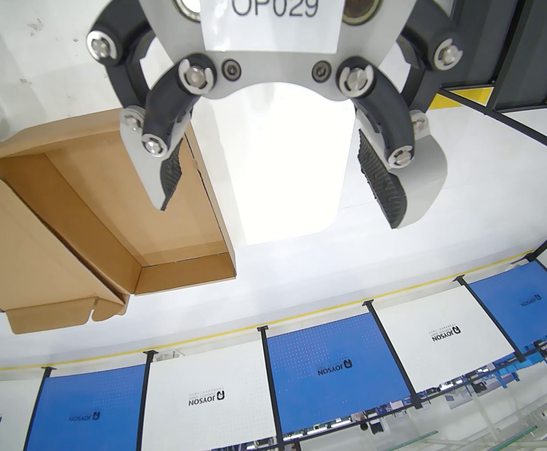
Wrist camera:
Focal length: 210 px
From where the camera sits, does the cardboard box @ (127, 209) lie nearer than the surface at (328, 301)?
yep
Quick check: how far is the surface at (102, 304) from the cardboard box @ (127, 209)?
around 222 millimeters
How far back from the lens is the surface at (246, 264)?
around 1644 millimeters
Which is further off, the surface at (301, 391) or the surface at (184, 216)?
the surface at (301, 391)
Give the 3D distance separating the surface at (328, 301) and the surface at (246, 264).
around 1212 millimeters
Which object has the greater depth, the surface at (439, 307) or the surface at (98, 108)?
the surface at (439, 307)
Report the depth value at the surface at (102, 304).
around 423 millimeters
